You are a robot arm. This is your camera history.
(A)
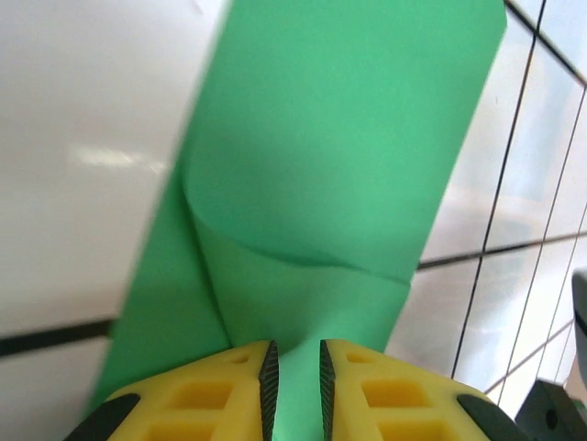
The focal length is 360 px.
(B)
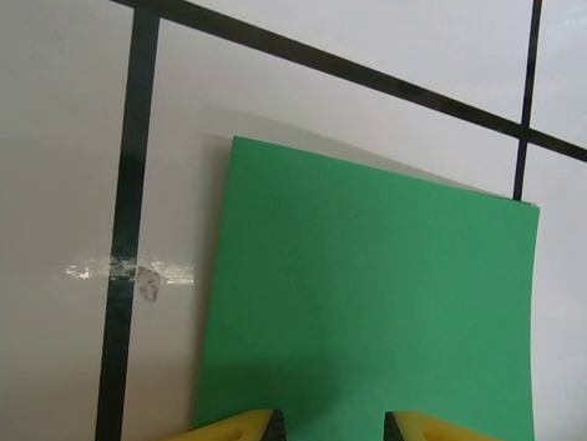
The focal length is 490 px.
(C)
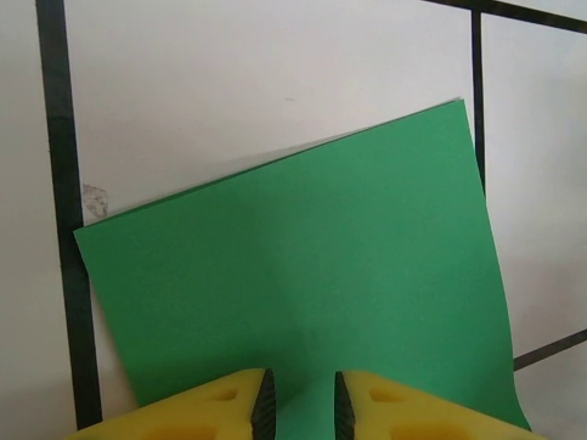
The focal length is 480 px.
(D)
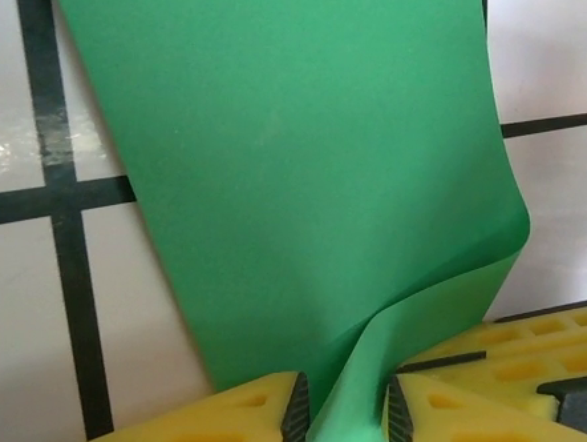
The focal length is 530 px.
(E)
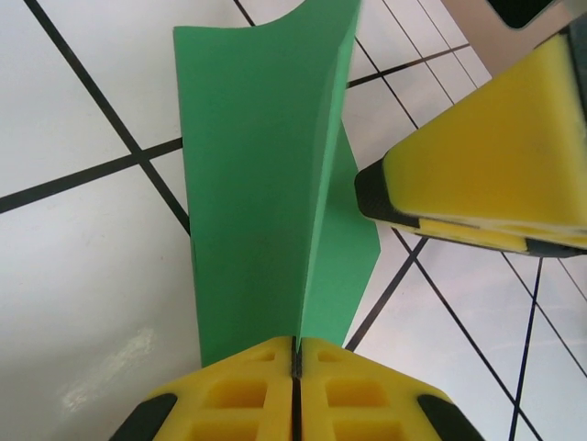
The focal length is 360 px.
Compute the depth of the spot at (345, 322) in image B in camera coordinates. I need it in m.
0.10 meters
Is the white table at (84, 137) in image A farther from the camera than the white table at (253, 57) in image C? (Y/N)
N
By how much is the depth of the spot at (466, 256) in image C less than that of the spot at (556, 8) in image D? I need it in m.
0.02 meters
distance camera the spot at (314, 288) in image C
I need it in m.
0.10 meters
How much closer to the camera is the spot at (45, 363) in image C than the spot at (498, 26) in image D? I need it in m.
0.05 meters
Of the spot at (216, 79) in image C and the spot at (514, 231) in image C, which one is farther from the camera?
the spot at (514, 231) in image C
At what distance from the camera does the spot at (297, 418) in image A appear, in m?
0.11 meters
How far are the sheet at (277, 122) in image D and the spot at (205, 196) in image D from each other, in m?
0.02 meters
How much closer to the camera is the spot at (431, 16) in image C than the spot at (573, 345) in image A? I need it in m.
0.32 meters
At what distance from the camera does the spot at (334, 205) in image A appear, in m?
0.10 meters
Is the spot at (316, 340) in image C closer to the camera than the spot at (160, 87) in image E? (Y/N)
Y
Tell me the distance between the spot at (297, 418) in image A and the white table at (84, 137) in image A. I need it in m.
0.09 meters
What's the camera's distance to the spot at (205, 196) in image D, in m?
0.09 meters
